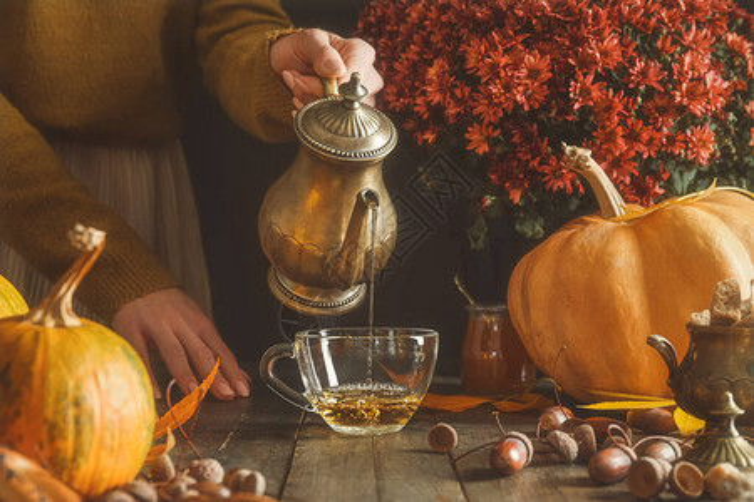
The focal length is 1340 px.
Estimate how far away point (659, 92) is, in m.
1.043
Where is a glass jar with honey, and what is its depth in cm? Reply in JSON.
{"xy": [493, 353], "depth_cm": 105.2}
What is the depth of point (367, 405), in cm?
90.0
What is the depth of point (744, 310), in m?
0.851
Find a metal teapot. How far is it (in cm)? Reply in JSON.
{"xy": [330, 206], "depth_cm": 96.5}
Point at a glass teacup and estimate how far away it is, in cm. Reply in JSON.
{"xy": [357, 375], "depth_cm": 91.1}
